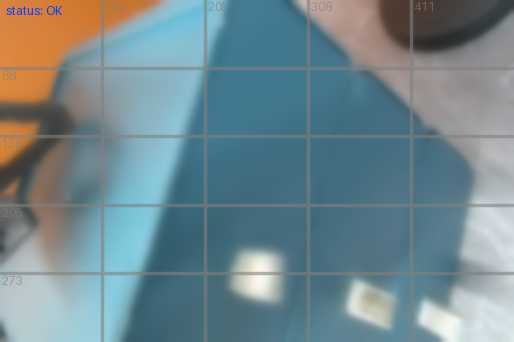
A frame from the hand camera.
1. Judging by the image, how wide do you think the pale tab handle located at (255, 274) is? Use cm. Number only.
1.8
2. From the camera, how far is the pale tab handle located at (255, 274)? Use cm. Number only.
12.5
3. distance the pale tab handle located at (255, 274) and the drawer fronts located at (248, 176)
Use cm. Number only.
3.1
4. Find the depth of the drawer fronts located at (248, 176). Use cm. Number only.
13.2
